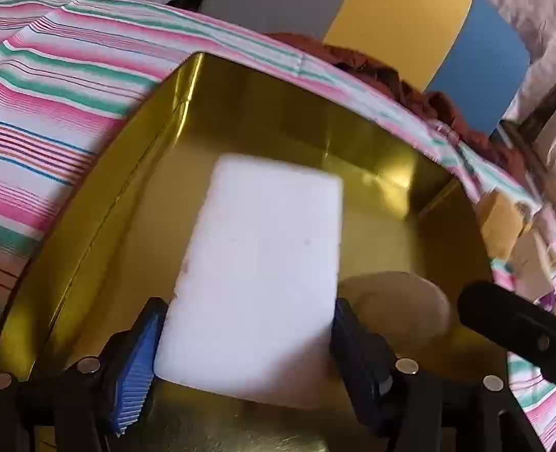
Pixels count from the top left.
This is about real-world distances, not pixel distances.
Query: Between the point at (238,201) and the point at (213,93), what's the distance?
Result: 15.9 centimeters
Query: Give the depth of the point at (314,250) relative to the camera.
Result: 11.6 centimeters
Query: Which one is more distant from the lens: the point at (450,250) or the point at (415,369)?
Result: the point at (450,250)
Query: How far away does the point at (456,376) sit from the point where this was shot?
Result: 19.2 centimeters
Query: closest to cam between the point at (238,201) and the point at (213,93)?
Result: the point at (238,201)
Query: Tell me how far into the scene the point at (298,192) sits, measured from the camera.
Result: 12.7 centimeters
